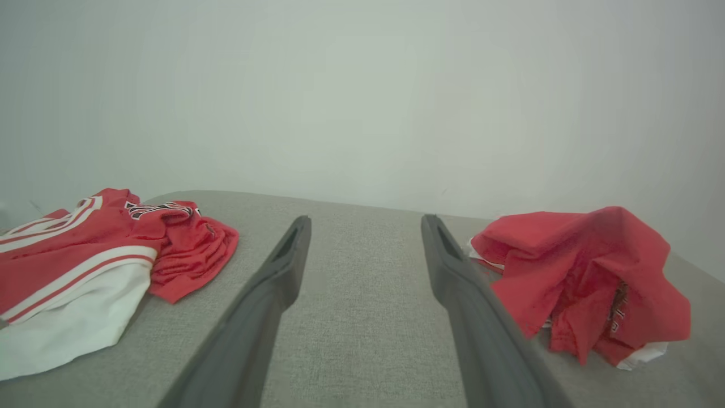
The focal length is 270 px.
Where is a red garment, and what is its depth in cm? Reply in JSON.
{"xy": [582, 259], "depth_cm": 26.8}
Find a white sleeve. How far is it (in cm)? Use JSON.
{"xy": [79, 326], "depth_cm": 21.6}
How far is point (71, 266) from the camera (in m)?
0.241
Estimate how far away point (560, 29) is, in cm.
56.5
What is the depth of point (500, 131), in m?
0.649
